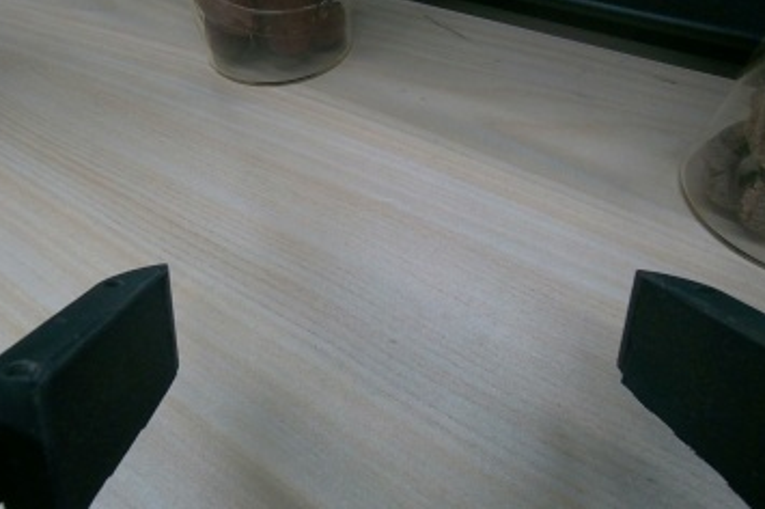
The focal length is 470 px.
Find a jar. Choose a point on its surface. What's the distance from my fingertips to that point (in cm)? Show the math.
Where the fingertips would meet: pixel (389, 277), depth ≈ 11.2 cm
Jar: pixel (274, 31), depth ≈ 18.1 cm
Ahead = object depth − fingertip depth = 18.1 − 11.2 = 6.9 cm
Right of the fingertips ≈ -3.9 cm
Down from the fingertips ≈ -9.1 cm
Straight-line distance = √(ahead² + right² + down²) = √(6.9² + (-3.9)² + (-9.1)²) = 12.1 cm
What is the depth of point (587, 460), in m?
0.10
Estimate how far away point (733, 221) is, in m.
0.13
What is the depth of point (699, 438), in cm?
7.1
